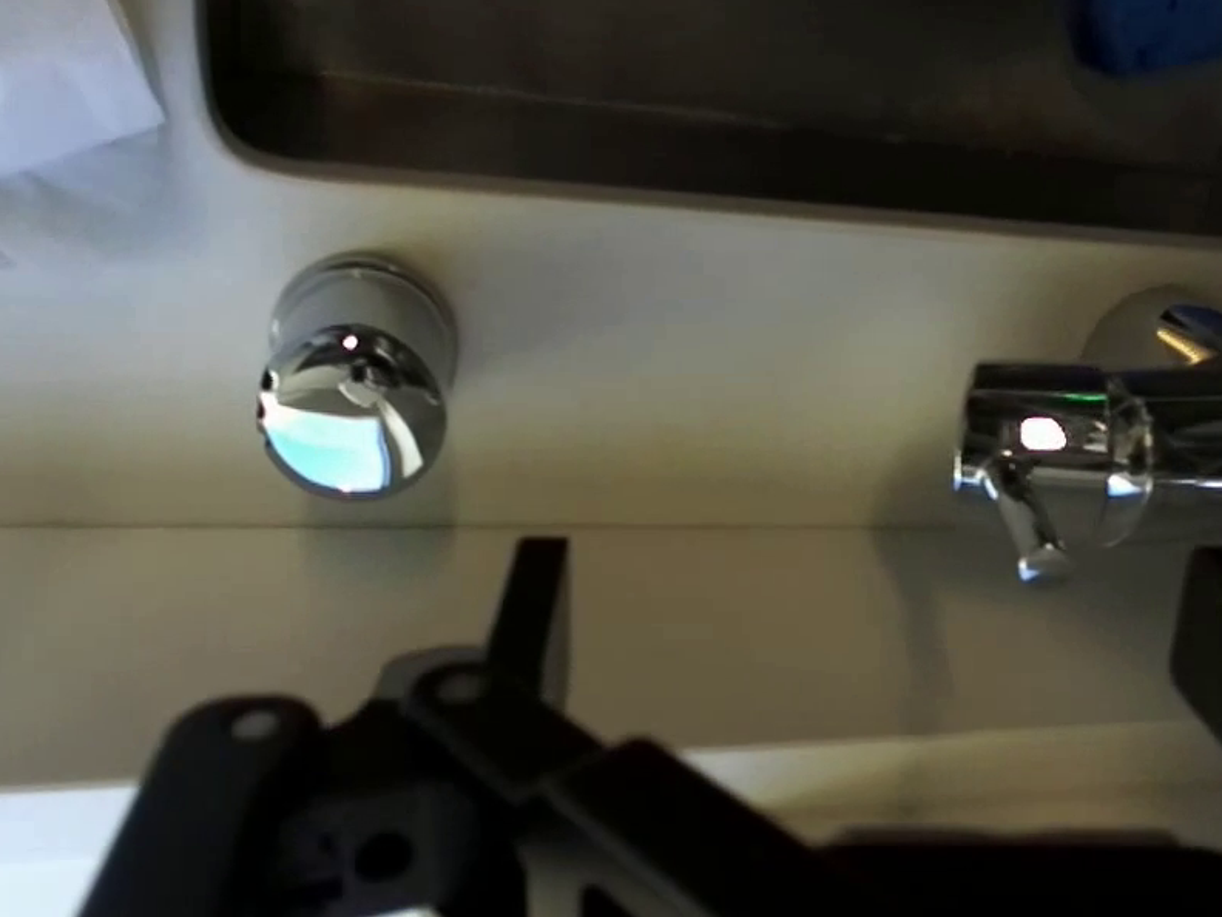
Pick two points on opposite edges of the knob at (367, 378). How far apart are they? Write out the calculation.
Physical size ≈ 3.8 cm
Edges: (267, 364), (449, 390)
Apparent size = sqrt((449 - 267)^2 + (390 - 364)^2) = 184 px
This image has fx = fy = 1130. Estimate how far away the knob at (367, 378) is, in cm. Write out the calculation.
Depth = focal length * physical size / apparent size = 1130 * 3.8 / 184 = 23.3 cm
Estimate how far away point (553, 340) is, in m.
0.31
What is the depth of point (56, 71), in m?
0.22
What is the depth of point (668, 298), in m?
0.31
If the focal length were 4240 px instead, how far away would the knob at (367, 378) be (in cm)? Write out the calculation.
Depth = focal length * physical size / apparent size = 4240 * 3.8 / 184 = 87.6 cm
